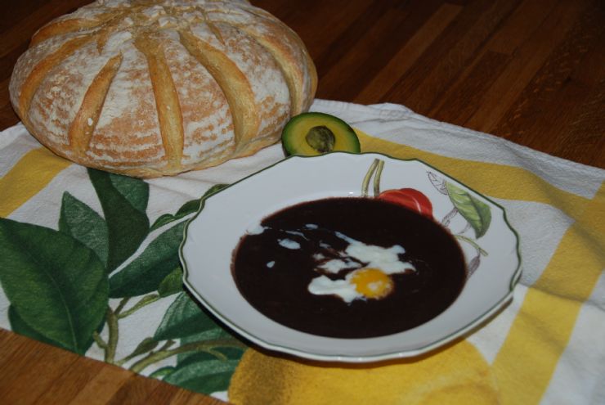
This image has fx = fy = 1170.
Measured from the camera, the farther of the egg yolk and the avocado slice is the avocado slice.
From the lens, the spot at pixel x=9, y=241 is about 937 mm away.
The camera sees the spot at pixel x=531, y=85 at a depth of 1137 mm.
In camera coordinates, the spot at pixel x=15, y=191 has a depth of 992 mm.
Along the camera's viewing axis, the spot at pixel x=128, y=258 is 916 mm out.
